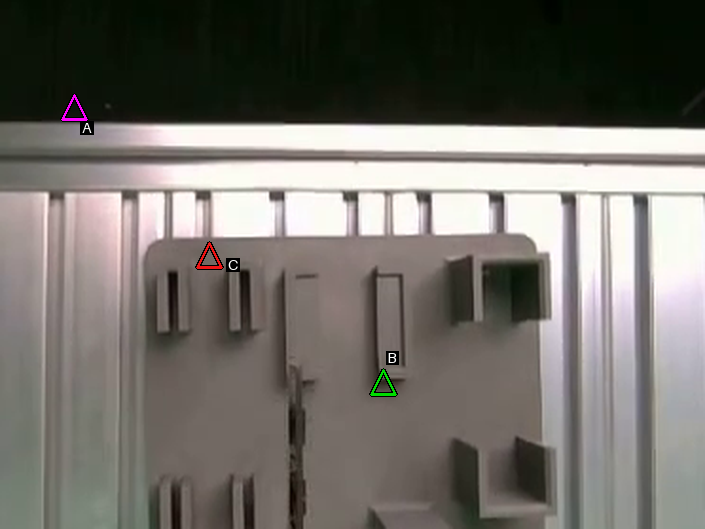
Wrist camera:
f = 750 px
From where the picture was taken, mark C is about 39 centimeters away.
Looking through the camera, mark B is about 40 centimeters away.
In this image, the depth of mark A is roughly 115 centimeters.
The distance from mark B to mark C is 11 centimeters.
